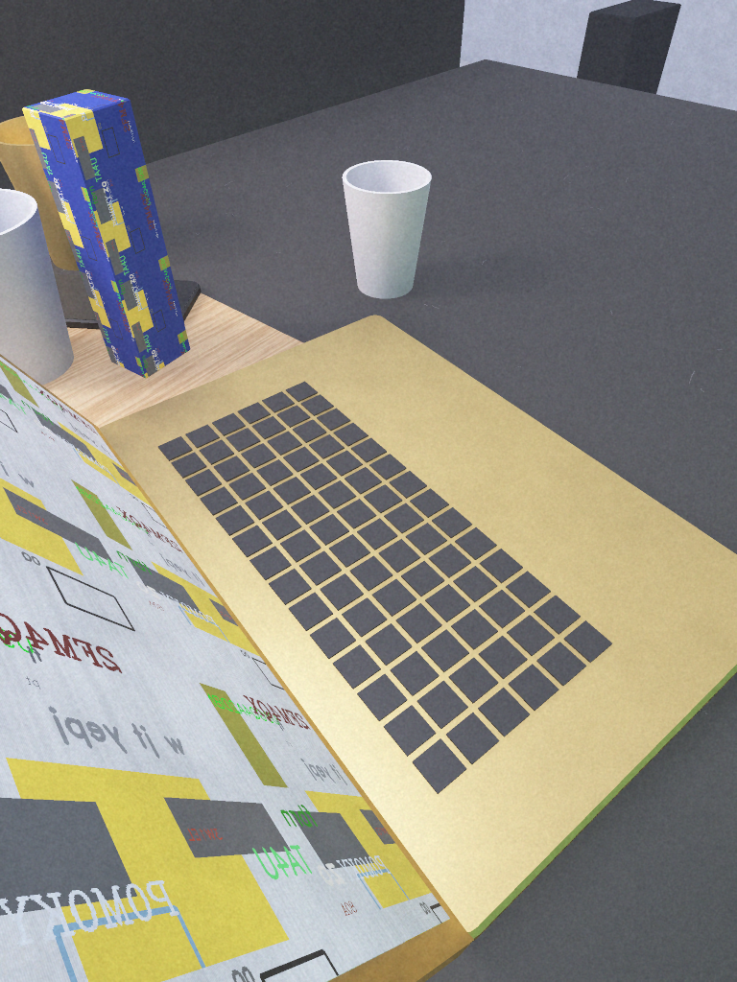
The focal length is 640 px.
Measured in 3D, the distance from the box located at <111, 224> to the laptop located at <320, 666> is 30.0 cm.
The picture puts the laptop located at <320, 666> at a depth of 29.6 cm.
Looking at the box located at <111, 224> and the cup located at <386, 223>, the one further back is the cup.
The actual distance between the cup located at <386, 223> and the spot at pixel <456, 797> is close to 41.1 cm.
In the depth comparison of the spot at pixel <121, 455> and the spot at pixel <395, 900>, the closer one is the spot at pixel <395, 900>.
